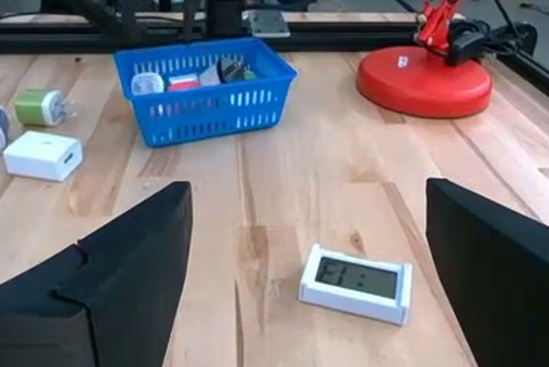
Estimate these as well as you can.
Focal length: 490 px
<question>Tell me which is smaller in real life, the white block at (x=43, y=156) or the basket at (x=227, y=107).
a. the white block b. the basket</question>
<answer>a. the white block</answer>
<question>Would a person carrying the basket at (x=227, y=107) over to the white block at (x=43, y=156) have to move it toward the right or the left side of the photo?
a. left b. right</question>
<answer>a. left</answer>
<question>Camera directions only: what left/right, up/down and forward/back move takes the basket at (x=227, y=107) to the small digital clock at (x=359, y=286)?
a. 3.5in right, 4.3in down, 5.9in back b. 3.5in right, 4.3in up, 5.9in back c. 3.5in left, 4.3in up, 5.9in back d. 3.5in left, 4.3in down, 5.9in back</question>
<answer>a. 3.5in right, 4.3in down, 5.9in back</answer>
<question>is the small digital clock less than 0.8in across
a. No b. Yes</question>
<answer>a. No</answer>
